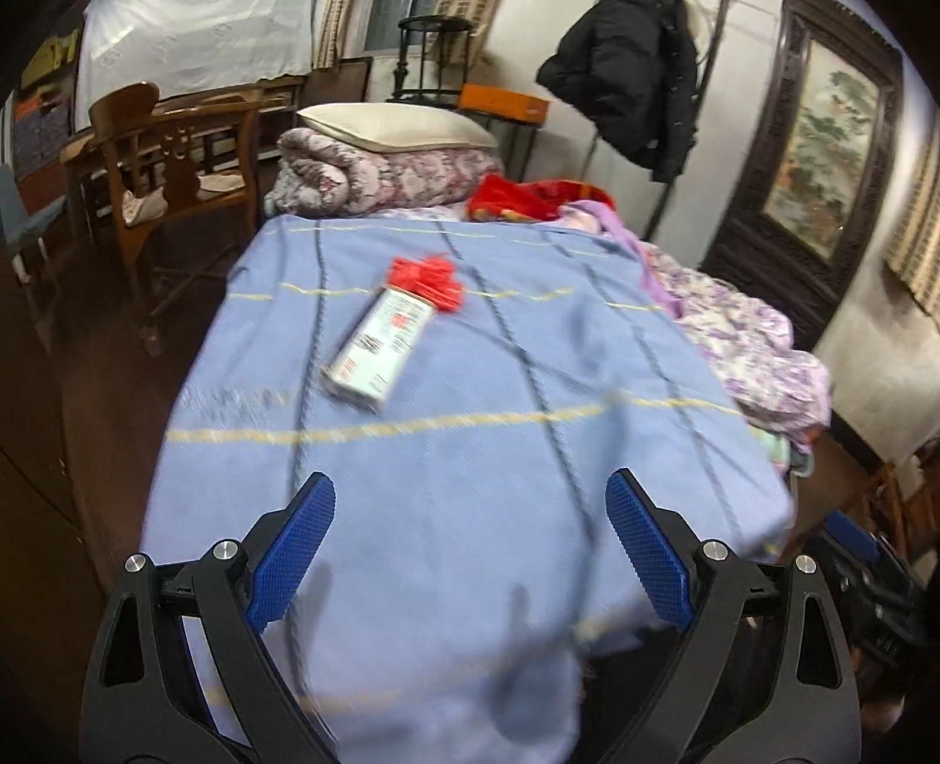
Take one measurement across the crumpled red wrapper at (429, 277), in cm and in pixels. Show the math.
Real span ≈ 7.3 cm
Edge pixels: (394, 259), (464, 296)
Apparent span = √((464 - 394)² + (296 - 259)²) = 79 px
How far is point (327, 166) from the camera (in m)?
0.831
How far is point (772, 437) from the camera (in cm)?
55.7
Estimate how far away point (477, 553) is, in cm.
17.1
